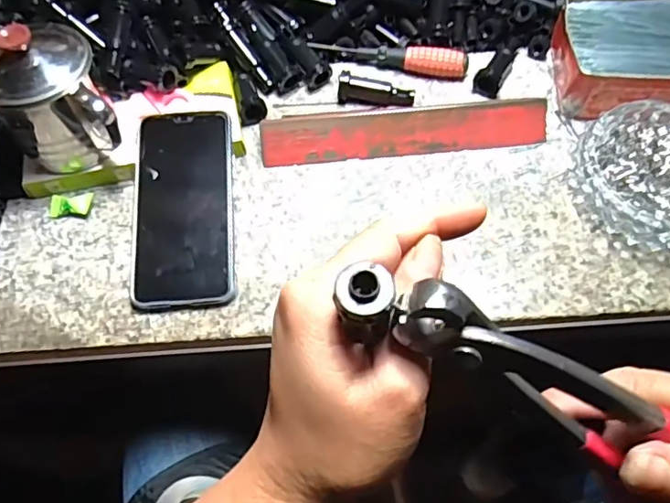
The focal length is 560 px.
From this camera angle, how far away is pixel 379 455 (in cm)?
18.5

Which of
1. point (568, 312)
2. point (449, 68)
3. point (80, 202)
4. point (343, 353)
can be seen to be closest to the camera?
point (343, 353)

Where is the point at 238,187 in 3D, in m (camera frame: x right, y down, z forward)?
(-0.079, -0.053, 0.455)

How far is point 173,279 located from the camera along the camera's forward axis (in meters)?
0.40

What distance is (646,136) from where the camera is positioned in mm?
444

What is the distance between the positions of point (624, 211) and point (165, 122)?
14.00 inches

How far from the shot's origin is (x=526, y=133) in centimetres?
45.9

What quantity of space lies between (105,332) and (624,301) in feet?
1.22

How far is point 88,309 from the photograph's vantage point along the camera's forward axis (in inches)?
16.06

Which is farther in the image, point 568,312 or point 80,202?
point 80,202

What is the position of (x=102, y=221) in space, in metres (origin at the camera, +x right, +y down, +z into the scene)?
(-0.186, -0.024, 0.444)

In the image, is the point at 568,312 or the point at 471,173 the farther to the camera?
the point at 471,173

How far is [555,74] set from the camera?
0.50m

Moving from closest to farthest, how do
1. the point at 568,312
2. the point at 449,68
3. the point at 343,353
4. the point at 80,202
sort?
the point at 343,353 → the point at 568,312 → the point at 80,202 → the point at 449,68

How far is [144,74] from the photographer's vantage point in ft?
1.59

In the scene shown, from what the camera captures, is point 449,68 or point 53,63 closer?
point 53,63

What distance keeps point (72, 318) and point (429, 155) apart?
0.30 meters

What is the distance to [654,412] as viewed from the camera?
0.18 m

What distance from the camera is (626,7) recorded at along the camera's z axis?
1.559 feet

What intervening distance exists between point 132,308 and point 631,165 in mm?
394

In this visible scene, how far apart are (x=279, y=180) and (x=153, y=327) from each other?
0.502 ft

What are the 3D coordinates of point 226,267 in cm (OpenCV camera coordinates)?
(-7.9, 1.2, 40.4)

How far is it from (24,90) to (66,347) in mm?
186
